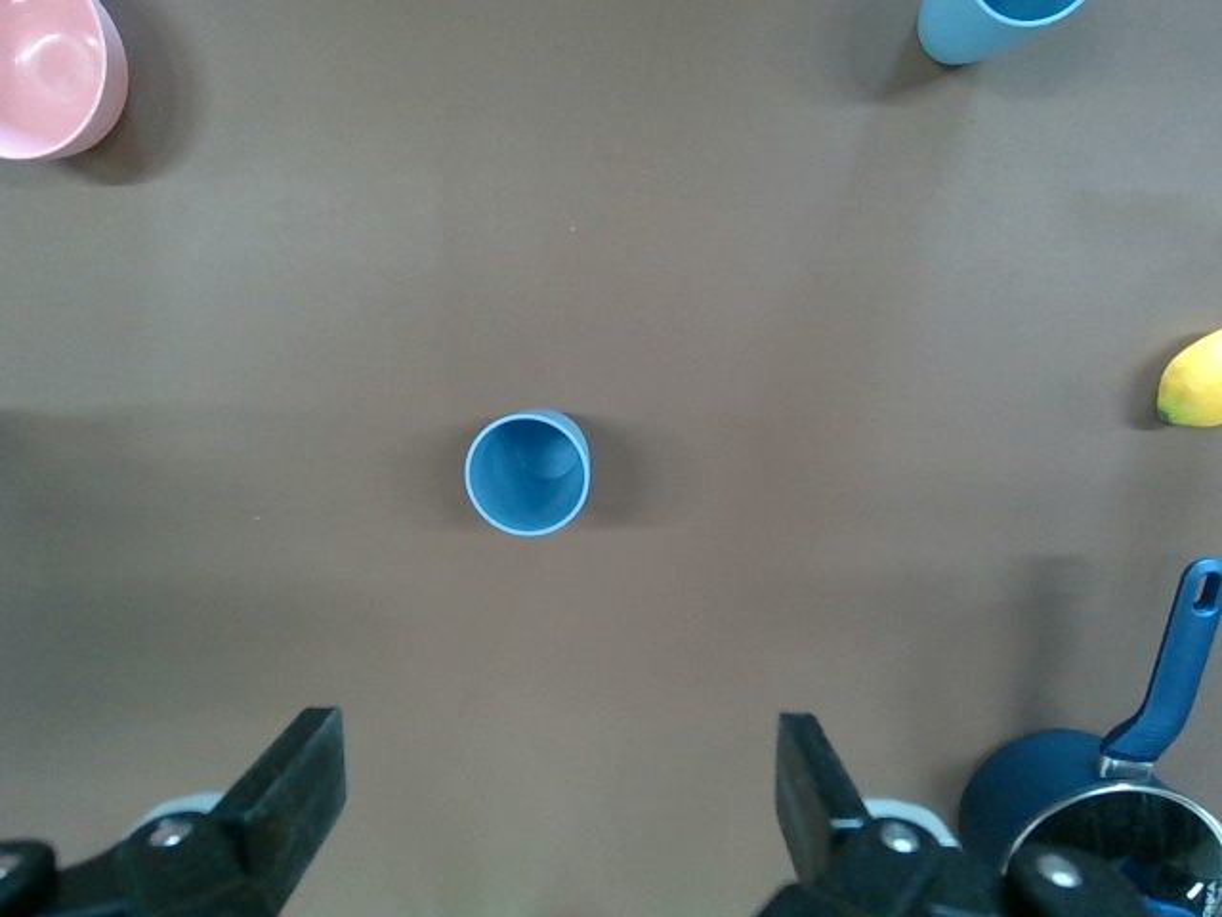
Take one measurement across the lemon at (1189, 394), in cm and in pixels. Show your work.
Actual size ≈ 5.5 cm
Edges: (1189, 346), (1189, 425)
Size in pixels = 425 - 346 = 79 px
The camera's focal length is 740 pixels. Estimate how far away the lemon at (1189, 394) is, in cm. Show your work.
Depth = focal length * actual size / size in pixels = 740 * 5.5 / 79 = 51.5 cm
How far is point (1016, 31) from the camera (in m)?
0.431
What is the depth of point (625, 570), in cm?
58.7
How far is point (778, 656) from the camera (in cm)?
59.6
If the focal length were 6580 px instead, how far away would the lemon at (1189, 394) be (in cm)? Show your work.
Depth = focal length * actual size / size in pixels = 6580 * 5.5 / 79 = 458.1 cm
